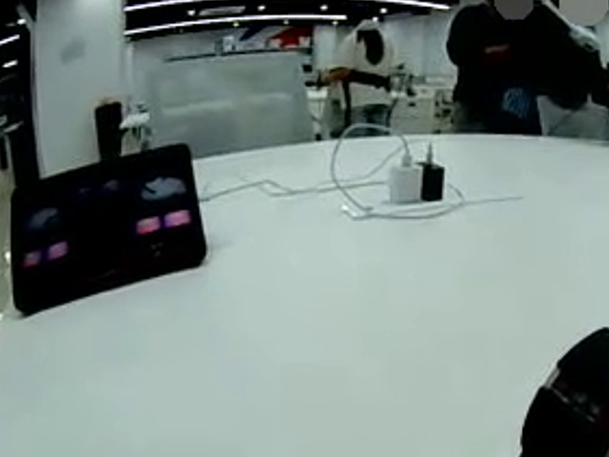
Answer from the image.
The depth of the spot at pixel (295, 349) is 0.330 m.
As far as I can tell, the spot at pixel (373, 338) is 0.332 m from the camera.
The photo places the spot at pixel (154, 219) at a depth of 0.494 m.
